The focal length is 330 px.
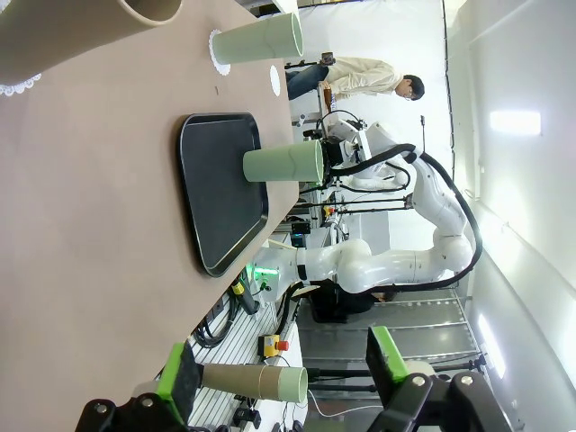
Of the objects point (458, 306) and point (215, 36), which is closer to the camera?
point (215, 36)

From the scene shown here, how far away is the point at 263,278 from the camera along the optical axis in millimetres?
1059

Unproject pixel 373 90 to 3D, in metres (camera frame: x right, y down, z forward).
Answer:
(0.753, -1.101, 2.525)

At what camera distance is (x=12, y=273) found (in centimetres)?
18.9

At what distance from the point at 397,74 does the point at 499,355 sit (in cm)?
310.6

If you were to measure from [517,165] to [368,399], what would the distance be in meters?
2.81

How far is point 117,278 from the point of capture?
31.4cm

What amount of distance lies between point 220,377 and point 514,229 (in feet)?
10.10

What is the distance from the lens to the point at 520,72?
81.98 inches

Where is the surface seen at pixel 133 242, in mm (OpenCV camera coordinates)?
(-170, 24, 346)

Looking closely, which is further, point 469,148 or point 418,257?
point 469,148

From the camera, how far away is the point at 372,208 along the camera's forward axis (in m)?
2.78

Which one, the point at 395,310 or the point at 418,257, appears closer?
the point at 418,257

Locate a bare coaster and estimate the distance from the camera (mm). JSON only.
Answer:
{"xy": [276, 80], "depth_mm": 961}

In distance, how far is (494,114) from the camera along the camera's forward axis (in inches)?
109.23

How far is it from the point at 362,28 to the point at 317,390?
392.4cm

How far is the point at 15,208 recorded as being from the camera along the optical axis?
196 millimetres

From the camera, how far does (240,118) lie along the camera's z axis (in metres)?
0.66
